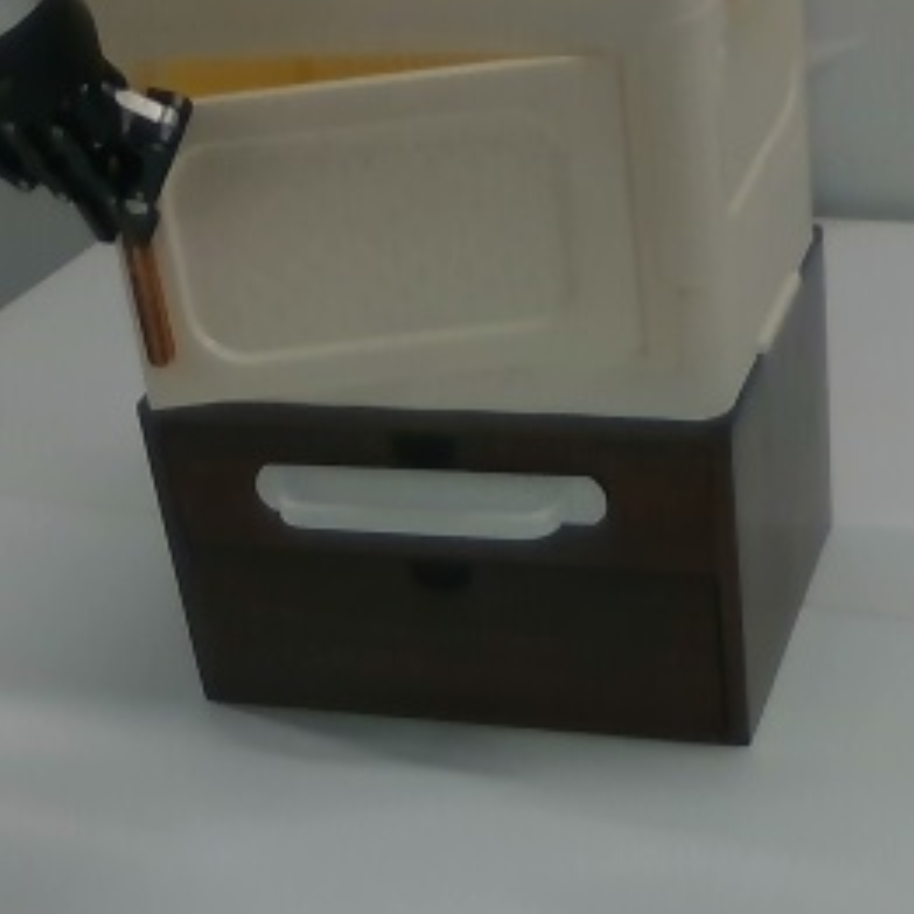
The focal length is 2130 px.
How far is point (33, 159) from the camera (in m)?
0.988
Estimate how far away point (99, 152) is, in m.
0.980
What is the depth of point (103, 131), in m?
0.961
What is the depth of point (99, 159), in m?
0.992
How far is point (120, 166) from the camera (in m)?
1.011
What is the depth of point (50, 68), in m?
0.910
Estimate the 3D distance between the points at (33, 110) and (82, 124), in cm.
4.0
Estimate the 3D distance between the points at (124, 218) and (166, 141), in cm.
8.3
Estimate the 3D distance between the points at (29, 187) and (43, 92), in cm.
11.1
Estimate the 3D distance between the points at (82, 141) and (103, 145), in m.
0.010
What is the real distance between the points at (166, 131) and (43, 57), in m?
0.071
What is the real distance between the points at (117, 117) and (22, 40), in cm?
7.0
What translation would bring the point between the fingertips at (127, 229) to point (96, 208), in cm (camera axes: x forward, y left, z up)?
-2.1, 1.2, 0.6
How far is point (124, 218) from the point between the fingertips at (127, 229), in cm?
3.1
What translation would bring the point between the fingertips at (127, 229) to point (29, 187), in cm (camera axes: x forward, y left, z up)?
-3.7, 4.2, 1.3
